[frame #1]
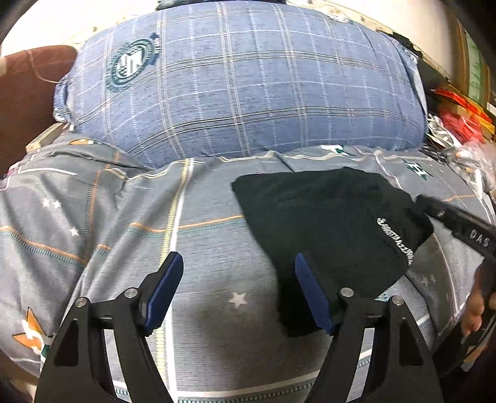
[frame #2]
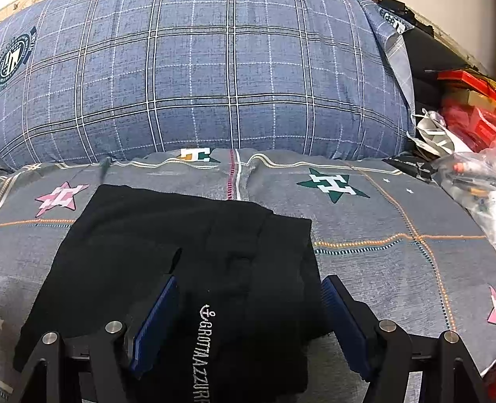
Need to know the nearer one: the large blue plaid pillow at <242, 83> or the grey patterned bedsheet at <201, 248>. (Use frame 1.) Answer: The grey patterned bedsheet
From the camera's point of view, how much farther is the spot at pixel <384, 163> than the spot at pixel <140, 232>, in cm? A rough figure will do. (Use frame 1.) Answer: About 12 cm
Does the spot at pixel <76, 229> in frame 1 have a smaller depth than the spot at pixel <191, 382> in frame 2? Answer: No
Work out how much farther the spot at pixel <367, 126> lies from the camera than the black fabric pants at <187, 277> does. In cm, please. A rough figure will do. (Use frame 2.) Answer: About 36 cm
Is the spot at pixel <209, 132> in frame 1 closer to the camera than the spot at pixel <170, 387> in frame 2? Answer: No
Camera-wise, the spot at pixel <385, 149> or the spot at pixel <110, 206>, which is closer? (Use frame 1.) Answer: The spot at pixel <110, 206>
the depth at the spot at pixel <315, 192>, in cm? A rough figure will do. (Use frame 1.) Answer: About 21 cm
